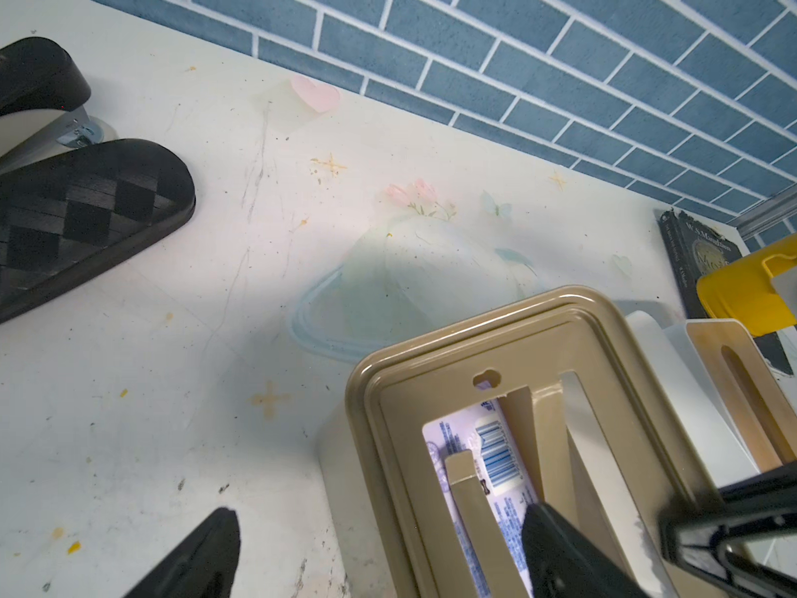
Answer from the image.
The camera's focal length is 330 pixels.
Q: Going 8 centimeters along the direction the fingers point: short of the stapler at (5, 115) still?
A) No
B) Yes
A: B
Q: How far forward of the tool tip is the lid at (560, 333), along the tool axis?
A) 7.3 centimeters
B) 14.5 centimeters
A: A
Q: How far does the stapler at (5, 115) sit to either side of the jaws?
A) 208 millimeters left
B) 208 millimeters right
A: A
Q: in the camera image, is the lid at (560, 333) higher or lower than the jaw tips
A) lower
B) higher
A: B
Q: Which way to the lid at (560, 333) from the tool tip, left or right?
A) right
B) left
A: A
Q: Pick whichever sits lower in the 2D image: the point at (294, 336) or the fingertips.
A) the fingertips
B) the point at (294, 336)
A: A
